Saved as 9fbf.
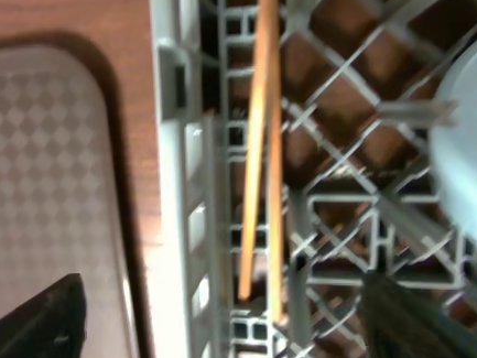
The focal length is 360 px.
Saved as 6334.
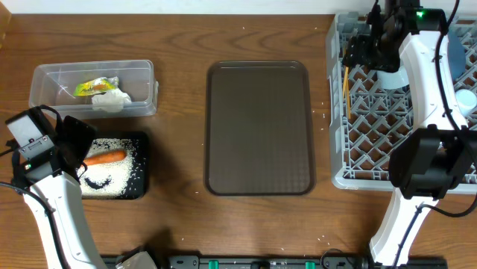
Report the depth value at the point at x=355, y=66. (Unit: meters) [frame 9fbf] 0.220 meters
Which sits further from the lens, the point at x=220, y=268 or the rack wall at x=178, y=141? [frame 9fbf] the point at x=220, y=268
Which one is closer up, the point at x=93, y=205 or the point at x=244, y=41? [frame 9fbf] the point at x=244, y=41
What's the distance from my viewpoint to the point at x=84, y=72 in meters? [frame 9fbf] 0.241 meters
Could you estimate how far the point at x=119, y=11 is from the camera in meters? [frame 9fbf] 0.232 meters
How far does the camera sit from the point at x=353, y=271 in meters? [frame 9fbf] 0.237 meters
